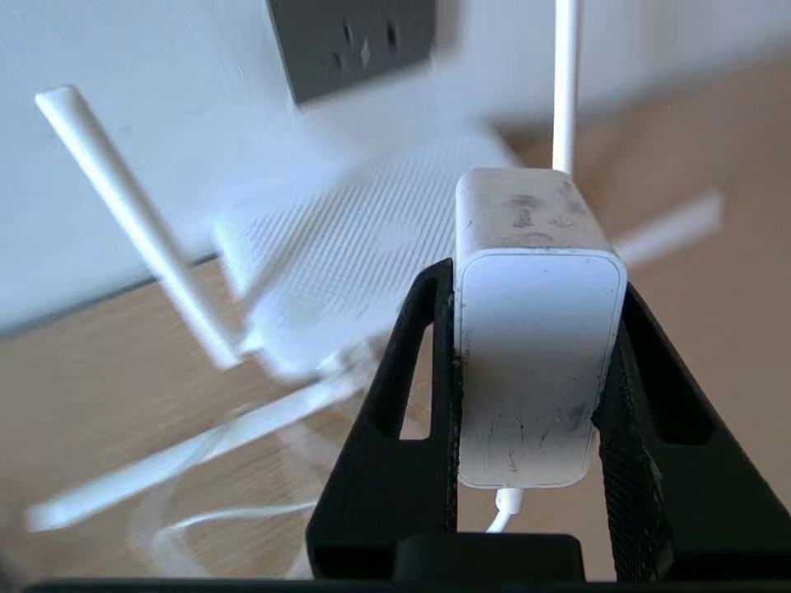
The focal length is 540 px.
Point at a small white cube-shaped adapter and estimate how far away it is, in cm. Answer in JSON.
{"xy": [542, 277], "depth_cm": 9.0}
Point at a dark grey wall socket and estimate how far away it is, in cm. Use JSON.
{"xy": [348, 39], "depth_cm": 27.8}
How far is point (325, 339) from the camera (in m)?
0.303
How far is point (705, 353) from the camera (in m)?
0.355
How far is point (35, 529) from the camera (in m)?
0.285
